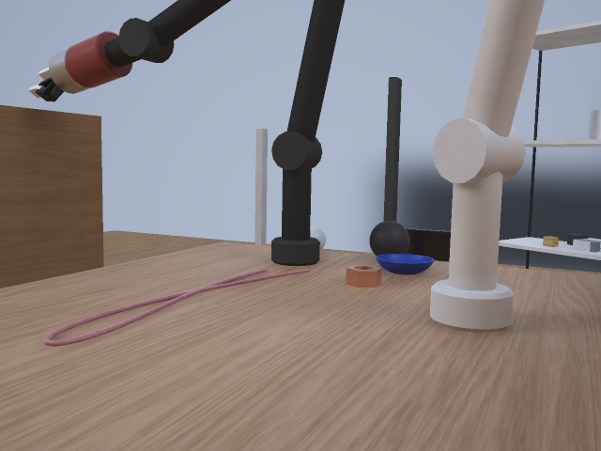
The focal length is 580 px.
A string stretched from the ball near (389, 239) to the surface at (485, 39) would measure 405 millimeters.
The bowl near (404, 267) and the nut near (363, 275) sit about 90 millimeters from each other.
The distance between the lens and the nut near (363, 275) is 690 millimeters.
